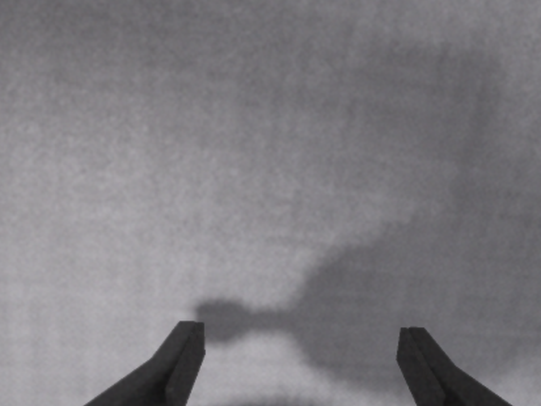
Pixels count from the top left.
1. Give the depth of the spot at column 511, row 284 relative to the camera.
Estimated at 12.6 cm.
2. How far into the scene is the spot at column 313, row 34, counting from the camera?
10.1 cm.
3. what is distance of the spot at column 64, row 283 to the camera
Around 11.3 cm.
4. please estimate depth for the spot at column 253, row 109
Approximately 10.4 cm.
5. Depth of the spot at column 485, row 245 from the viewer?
Its depth is about 12.1 cm.
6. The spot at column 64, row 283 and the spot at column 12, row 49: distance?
They're about 7.1 cm apart.
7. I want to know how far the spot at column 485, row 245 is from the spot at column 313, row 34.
Just about 10.0 cm.
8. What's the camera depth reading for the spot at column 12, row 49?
Looks like 9.7 cm.
